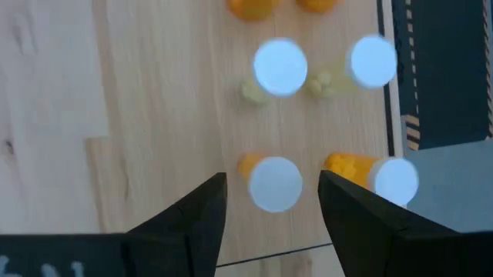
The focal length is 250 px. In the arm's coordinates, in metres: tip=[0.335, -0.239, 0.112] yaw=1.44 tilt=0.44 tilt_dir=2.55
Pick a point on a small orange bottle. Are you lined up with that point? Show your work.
Small orange bottle: at (275, 183)
Where the gripper would land: (270, 180)
Gap right in the image: about 0.002 m
Gap up in the image: about -0.001 m
Image right, in the arm's axes = (cos(yaw), sin(yaw)) = (cos(1.44), sin(1.44)) = (0.130, 0.991)
Image up, in the arm's axes = (-sin(yaw), cos(yaw)) = (-0.991, 0.130)
Move = gap right * image right + gap up * image up = 0.002 * (0.130, 0.991) + (-0.001) * (-0.991, 0.130) = (0.001, 0.002) m
Target = tip + move = (0.335, -0.239) + (0.001, 0.002) = (0.336, -0.237) m
Distance to move = sqrt(0.001^2 + 0.002^2) = 0.002 m
Lined up (within 0.02 m)? 0.002 < 0.02, so yes
